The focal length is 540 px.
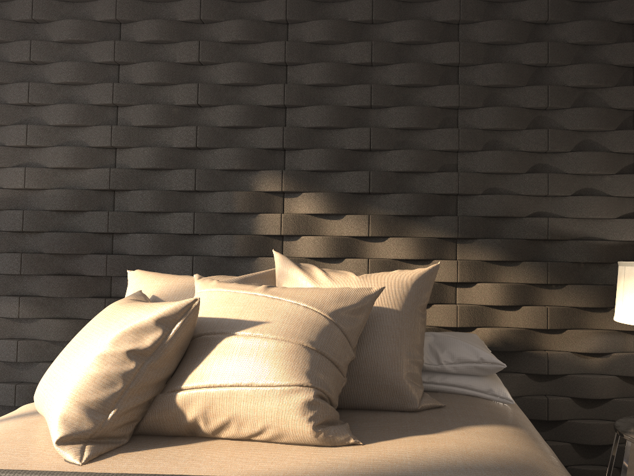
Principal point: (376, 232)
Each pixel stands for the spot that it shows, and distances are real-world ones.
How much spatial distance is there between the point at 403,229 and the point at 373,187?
24 centimetres

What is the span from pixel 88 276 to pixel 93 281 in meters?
0.03

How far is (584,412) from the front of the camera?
7.95ft

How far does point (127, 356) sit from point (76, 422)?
182 millimetres

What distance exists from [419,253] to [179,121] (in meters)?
1.26

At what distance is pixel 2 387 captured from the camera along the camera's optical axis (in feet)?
8.18

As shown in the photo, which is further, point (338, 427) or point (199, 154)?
point (199, 154)

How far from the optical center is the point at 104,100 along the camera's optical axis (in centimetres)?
253

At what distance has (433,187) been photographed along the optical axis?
2478mm

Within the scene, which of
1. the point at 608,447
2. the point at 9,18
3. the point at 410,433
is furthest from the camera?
the point at 9,18

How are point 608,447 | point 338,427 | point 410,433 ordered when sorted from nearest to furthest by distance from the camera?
1. point 338,427
2. point 410,433
3. point 608,447

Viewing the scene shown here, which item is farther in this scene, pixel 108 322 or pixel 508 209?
pixel 508 209

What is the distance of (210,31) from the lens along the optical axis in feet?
8.41

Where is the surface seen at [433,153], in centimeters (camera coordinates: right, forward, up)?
(26, 248, 36)

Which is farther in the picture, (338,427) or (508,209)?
(508,209)

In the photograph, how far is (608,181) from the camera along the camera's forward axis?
246cm

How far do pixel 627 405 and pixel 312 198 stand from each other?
1.67 meters

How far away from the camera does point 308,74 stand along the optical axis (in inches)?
99.1

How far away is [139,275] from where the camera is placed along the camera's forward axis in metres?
2.01

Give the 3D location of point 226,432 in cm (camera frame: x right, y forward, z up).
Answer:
(-39, 142, -52)

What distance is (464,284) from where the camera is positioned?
97.3 inches

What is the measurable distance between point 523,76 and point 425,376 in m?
1.42

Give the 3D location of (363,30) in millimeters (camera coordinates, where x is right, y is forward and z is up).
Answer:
(-60, 2537, 942)
